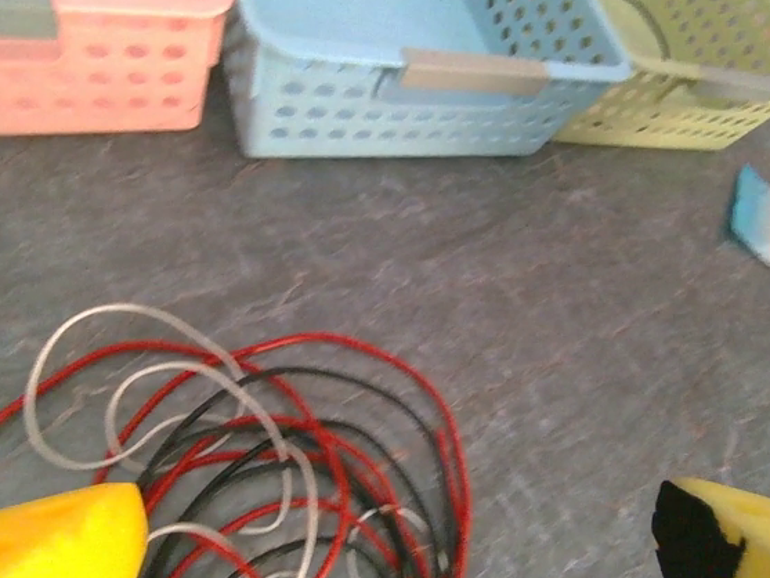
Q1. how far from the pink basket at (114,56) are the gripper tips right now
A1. 21.1 cm

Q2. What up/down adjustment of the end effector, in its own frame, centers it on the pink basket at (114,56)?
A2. Up by 6.8 cm

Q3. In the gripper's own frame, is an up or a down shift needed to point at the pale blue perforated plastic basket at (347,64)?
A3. Up

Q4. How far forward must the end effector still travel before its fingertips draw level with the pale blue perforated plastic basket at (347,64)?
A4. 17.8 cm

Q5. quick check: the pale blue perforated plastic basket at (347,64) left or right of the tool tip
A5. Left

